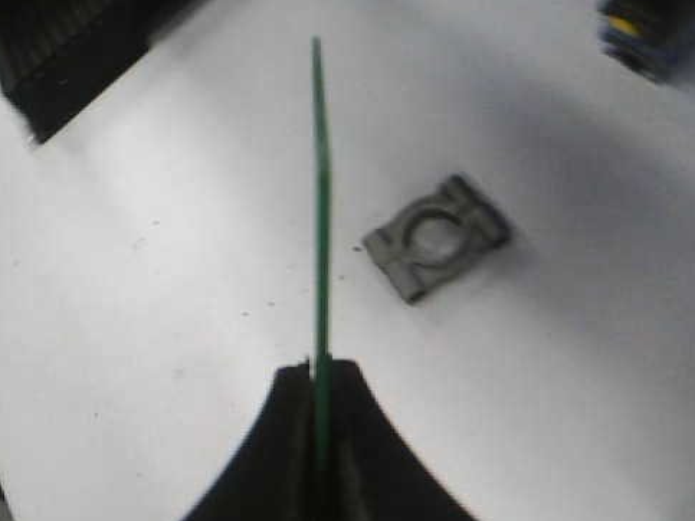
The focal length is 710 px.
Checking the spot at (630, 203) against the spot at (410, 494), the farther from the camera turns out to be the spot at (630, 203).
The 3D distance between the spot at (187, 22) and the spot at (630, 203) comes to 28 cm.
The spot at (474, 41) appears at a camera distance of 35 cm.
